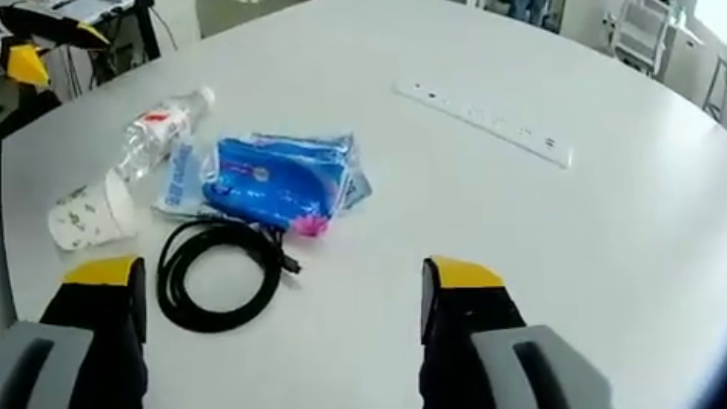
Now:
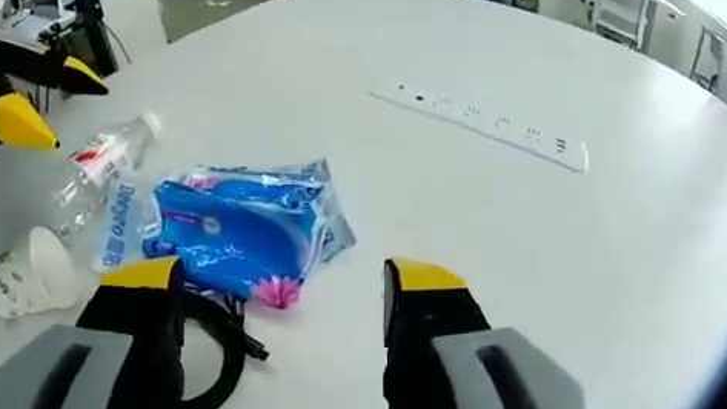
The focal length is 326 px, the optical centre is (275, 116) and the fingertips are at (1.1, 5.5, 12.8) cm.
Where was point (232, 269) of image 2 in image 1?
[275, 207]
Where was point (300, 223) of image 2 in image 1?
[332, 172]
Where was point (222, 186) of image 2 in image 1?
[271, 145]
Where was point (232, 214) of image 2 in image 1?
[280, 165]
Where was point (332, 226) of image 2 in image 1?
[355, 181]
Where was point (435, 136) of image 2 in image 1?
[445, 128]
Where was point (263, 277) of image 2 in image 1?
[299, 214]
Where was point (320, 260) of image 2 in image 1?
[344, 205]
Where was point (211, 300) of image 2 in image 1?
[256, 231]
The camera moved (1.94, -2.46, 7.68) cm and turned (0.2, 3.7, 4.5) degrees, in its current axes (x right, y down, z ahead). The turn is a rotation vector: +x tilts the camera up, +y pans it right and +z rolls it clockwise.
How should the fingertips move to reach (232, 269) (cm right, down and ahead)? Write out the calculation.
In image 1: (275, 207)
Lens distortion: too large to triangulate
Estimated depth ≈ 20.8 cm
Right of the camera ≈ -3.0 cm
Down from the camera ≈ 10.7 cm
From the fingertips = (right, down, depth) - fingertips = (-3.0, 10.7, 20.8) - (1.1, 5.5, 12.8) = (-4.1, 5.2, 8.0) cm
Between the fingers? no
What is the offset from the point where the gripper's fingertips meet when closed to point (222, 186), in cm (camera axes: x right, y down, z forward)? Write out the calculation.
In image 1: (271, 145)
Lens distortion: small
With the camera's turn undone = (271, 145) rotated by (-0.2, -3.7, -4.5) degrees = (252, 147)
Disparity in y = 147 - 186 = -39 px
Pixels from centre = 147 - 116 = 31 px
Depth = (focal length * move down - pixels from centre * move ahead) / disparity = (326 * (-2.46) - 31 * 7.68) / (-39) = (-801.96 - 238.08) / (-39) = -1040.04 / (-39) = 26.7 cm
Right of the camera ≈ -4.5 cm
Down from the camera ≈ 5.9 cm
From the fingertips = (right, down, depth) - fingertips = (-4.5, 5.9, 26.7) - (1.1, 5.5, 12.8) = (-5.6, 0.4, 13.9) cm
Between the fingers? no
